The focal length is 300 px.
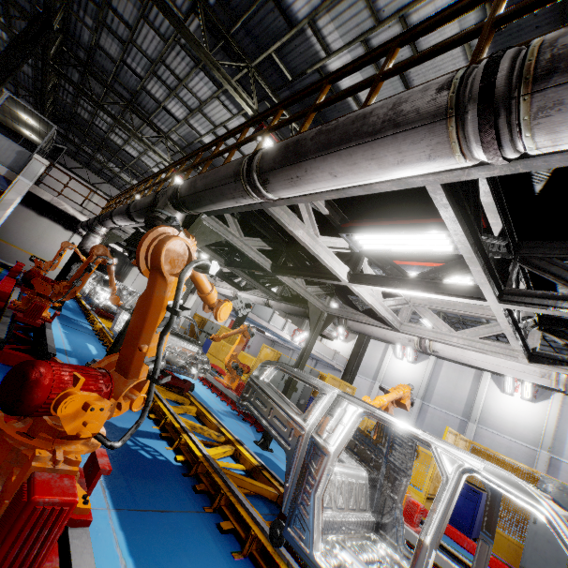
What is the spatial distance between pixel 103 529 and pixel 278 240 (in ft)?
16.7

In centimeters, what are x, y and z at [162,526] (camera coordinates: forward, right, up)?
(282, -115, -229)

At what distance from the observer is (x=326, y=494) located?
10.9 feet

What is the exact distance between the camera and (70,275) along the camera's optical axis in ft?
66.2

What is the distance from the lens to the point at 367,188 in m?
2.48

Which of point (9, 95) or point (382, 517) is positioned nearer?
point (382, 517)

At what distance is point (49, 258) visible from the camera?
697 inches

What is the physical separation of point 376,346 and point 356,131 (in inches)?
1205

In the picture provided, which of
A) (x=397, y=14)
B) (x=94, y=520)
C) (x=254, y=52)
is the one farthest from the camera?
(x=254, y=52)

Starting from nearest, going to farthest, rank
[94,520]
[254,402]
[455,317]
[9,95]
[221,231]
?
[94,520] < [254,402] < [221,231] < [9,95] < [455,317]

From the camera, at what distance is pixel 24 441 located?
1.75 metres

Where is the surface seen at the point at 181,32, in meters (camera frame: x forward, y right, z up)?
(7.50, -2.59, 6.34)

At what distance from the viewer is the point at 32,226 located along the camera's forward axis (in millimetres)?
17041

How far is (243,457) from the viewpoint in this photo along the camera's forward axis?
5054 mm

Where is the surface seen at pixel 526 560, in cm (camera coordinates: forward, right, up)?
(669, 530, -607)

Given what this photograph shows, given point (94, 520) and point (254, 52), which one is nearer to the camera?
point (94, 520)

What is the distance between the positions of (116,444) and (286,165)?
2461mm

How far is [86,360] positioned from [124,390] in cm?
561

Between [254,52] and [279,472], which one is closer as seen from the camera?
[279,472]

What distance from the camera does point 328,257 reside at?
14.7ft

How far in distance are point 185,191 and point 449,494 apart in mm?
4291

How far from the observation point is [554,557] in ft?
21.2

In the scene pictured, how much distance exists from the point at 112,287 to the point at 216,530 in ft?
20.5
